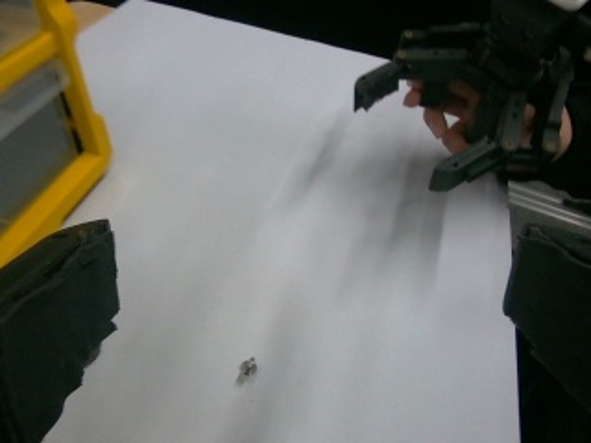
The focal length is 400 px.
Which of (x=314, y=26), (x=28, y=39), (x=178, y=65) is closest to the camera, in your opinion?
(x=28, y=39)

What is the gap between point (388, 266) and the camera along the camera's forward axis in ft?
1.004

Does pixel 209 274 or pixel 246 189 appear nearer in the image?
pixel 209 274

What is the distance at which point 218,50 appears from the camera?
47.1 centimetres

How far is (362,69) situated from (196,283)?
0.347m

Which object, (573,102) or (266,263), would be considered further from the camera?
(573,102)

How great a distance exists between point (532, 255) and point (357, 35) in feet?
3.714

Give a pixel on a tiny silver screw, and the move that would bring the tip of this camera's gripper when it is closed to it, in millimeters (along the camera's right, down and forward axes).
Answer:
(248, 371), offset (-31, 81, 122)

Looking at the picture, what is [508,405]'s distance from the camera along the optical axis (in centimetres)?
25.2

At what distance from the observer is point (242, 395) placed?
0.230m

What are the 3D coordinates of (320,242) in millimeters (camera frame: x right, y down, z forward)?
(19, 16, 311)

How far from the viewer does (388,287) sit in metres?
0.294

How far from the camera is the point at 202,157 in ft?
1.151

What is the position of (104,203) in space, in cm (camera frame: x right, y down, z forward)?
(-14.8, -1.4, 30.2)

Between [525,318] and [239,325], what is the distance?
0.196m

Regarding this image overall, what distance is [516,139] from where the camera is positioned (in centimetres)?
24.8

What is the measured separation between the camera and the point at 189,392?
0.226m

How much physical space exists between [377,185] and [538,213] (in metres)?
1.223
